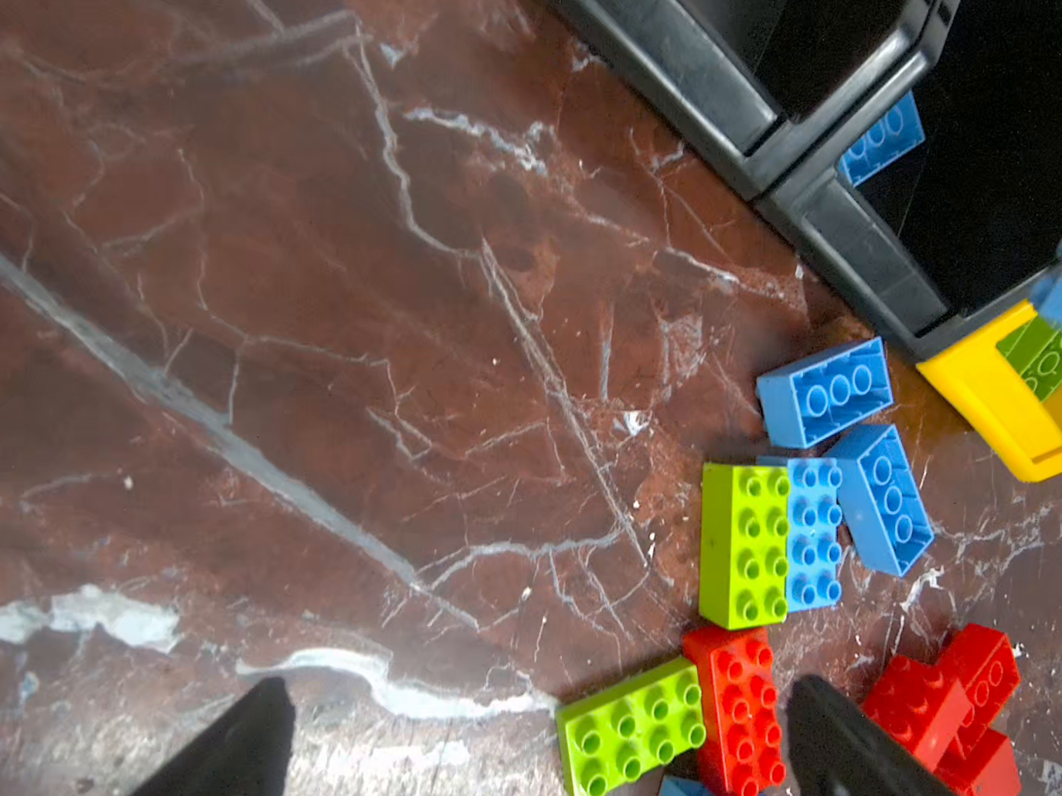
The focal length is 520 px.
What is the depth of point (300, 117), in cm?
16.9
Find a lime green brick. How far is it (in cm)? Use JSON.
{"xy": [623, 732], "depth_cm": 20.3}
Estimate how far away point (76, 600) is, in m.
0.145
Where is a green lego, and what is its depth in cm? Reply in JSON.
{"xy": [1040, 352], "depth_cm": 28.5}
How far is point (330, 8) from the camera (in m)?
0.173
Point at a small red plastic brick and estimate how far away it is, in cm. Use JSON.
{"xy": [741, 764], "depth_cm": 22.0}
